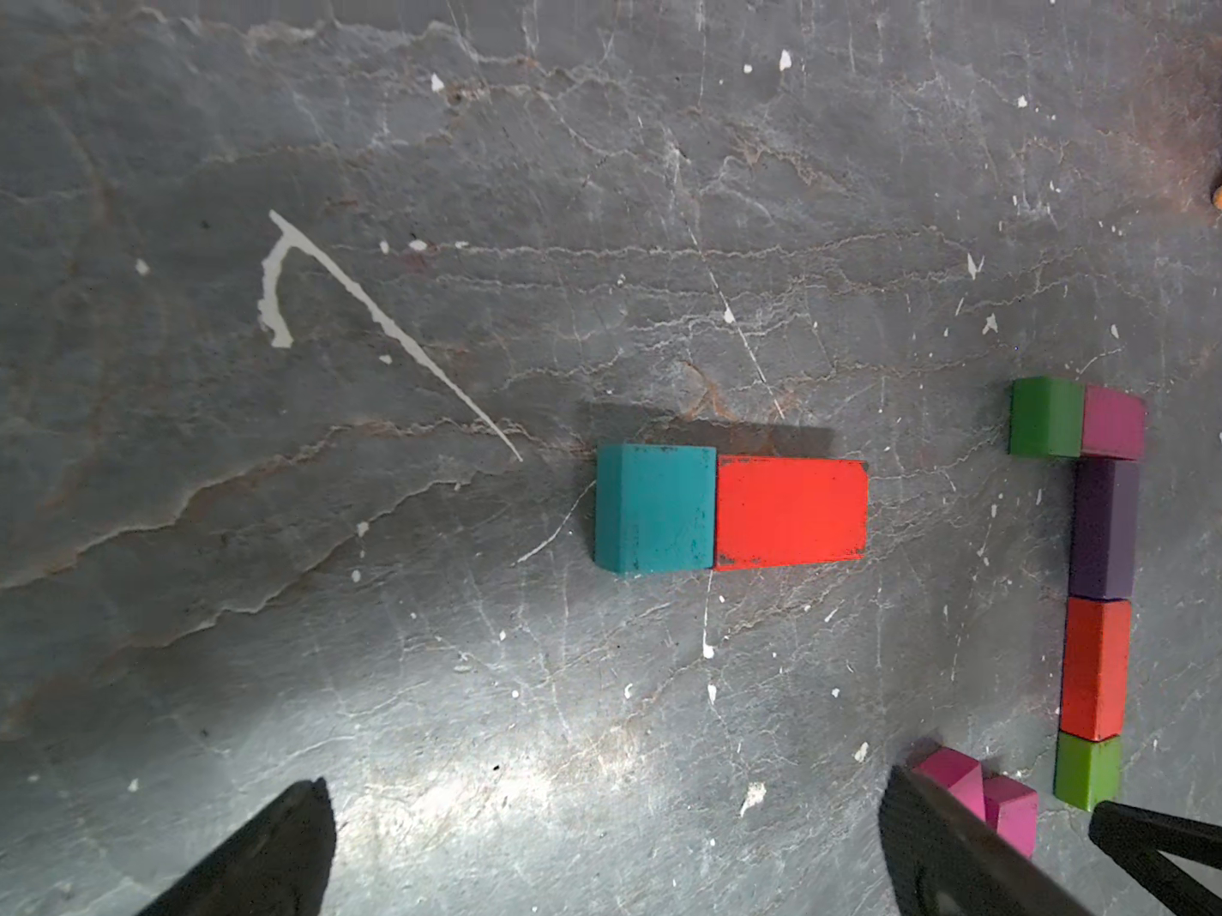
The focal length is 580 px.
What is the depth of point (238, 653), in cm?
11.7
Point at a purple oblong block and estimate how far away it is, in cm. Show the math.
Pixel: (1104, 480)
Opposite edges: (1074, 527), (1135, 531)
Apparent span = sqrt((1135 - 1074)^2 + (531 - 527)^2) = 61 px
Real span ≈ 2.8 cm
Depth = focal length * real span / apparent span = 580 * 2.8 / 61 = 26.6 cm
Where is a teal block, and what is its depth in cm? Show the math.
Pixel: (653, 505)
Opposite edges: (596, 507), (715, 512)
Apparent span = sqrt((715 - 596)^2 + (512 - 507)^2) = 119 px
Real span ≈ 3.2 cm
Depth = focal length * real span / apparent span = 580 * 3.2 / 119 = 15.6 cm
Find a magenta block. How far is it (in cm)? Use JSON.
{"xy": [962, 769], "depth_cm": 21.9}
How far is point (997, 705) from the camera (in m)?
0.252
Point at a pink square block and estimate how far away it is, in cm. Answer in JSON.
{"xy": [1116, 412], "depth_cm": 26.1}
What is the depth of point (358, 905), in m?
0.129
